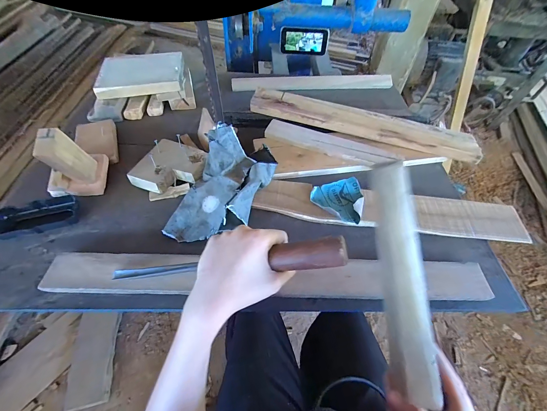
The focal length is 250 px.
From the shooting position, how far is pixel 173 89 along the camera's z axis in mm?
543

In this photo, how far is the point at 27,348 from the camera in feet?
2.95

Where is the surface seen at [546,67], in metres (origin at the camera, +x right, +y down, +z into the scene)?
(1.572, -0.792, 1.437)

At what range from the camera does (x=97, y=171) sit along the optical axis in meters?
0.42

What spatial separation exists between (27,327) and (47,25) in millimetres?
1523

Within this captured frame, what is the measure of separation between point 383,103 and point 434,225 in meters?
0.38

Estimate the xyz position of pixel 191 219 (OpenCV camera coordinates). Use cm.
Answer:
(-12.8, 2.2, 38.9)

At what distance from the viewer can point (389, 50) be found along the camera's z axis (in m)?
1.09

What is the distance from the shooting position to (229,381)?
19.94 inches

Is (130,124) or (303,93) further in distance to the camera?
(303,93)

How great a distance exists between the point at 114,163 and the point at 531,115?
2511mm

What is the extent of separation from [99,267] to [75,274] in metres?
0.03

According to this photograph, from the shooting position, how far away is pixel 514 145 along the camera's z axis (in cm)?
168.6

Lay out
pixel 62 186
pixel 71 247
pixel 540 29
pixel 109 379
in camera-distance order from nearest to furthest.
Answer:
pixel 71 247, pixel 62 186, pixel 109 379, pixel 540 29

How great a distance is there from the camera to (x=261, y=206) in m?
0.41

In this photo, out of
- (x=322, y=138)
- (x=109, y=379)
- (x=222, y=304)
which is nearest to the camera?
(x=222, y=304)

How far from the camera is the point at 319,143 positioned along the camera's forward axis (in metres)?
0.50

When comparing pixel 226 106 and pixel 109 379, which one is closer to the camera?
pixel 226 106

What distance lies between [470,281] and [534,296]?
130.6 cm

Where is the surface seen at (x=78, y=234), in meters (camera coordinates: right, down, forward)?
(-0.288, 0.043, 0.368)

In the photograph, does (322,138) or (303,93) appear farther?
(303,93)

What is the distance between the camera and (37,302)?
1.041 feet

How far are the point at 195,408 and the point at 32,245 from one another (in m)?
0.33
